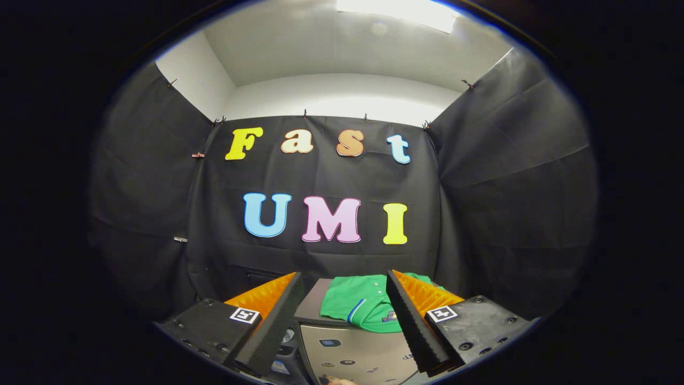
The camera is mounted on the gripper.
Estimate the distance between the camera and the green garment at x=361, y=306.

31.6 cm.

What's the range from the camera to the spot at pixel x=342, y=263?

97.0 cm.

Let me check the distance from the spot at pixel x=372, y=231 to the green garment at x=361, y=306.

75.1 cm.

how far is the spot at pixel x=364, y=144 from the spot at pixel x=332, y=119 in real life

36.7 cm.

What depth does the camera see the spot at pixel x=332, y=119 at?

127.0 cm.

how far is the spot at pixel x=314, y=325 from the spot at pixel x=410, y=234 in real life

90.9 cm.

